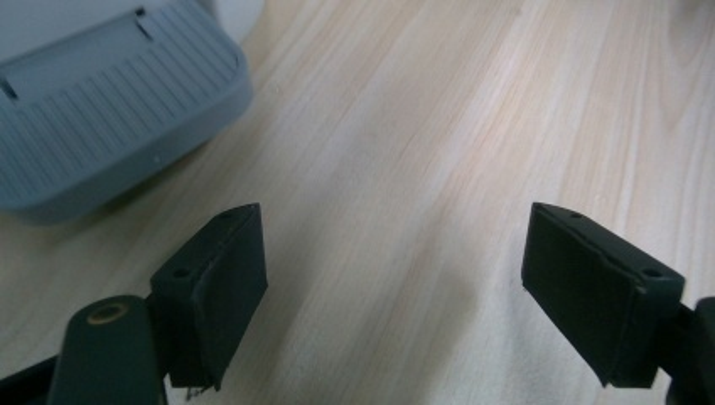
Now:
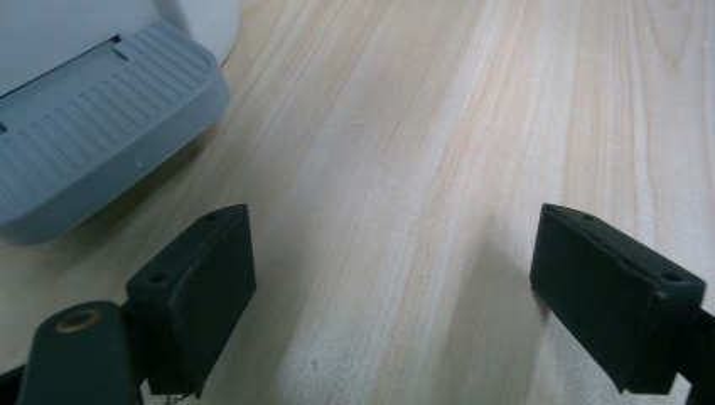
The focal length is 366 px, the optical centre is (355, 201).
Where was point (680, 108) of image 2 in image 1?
[666, 172]
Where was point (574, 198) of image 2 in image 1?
hidden
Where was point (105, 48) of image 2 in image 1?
[127, 19]
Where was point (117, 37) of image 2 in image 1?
[141, 10]
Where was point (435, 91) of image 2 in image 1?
[449, 113]
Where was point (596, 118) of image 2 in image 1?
[591, 168]
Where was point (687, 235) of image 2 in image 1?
hidden
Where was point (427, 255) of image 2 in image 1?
[417, 279]
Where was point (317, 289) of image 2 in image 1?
[311, 297]
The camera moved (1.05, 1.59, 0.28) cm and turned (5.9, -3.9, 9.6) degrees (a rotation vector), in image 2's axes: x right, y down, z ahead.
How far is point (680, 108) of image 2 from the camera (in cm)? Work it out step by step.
In image 1: (666, 172)
Lens distortion: small
Without the rotation = (666, 172) rotated by (-5.9, 3.9, -9.6) degrees = (701, 153)
Disparity in y = 153 - 108 = 45 px
Pixels from centre = 153 - 201 = -48 px
Depth = (focal length × move down - pixels from centre × move ahead) / disparity = (366 × 1.59 - (-48) × 0.28) / 45 = (581.94 - (-13.44)) / 45 = 595.38 / 45 = 13.2 cm
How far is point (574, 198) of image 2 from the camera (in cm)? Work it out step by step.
In image 1: hidden, so can't triangulate
Estimated depth ≈ 11.6 cm
